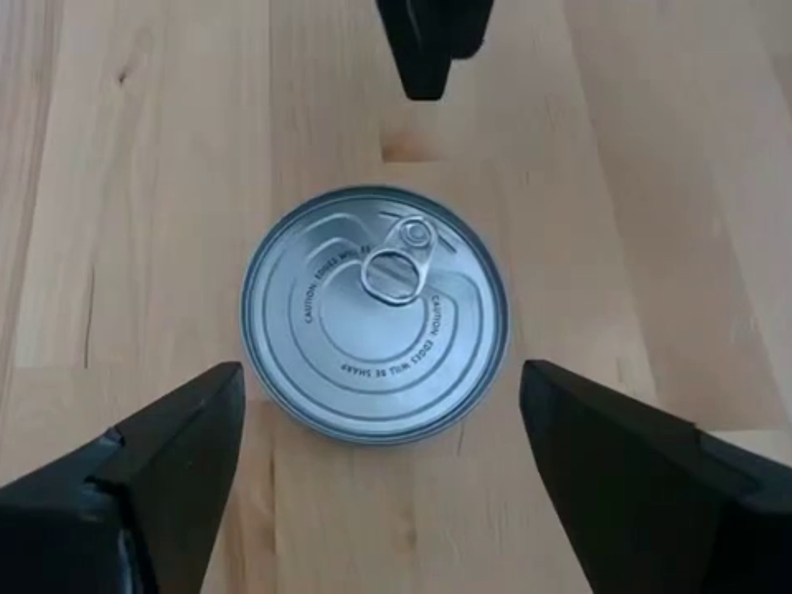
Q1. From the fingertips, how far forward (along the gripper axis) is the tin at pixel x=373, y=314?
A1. Roughly 64 millimetres.

